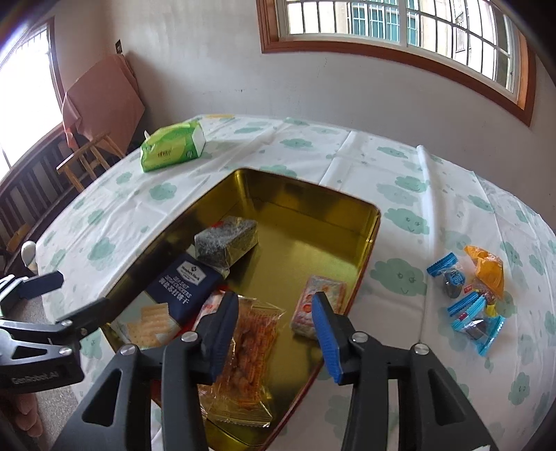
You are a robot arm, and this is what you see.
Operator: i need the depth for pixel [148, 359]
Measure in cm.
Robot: 6.4 centimetres
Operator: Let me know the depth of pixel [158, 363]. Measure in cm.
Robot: 6.3 centimetres
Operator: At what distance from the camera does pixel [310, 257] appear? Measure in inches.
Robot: 8.6 inches
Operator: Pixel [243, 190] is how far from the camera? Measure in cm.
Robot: 26.7 centimetres
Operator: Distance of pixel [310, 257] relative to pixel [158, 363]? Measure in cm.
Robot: 17.7 centimetres
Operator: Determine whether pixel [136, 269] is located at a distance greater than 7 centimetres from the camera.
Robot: yes
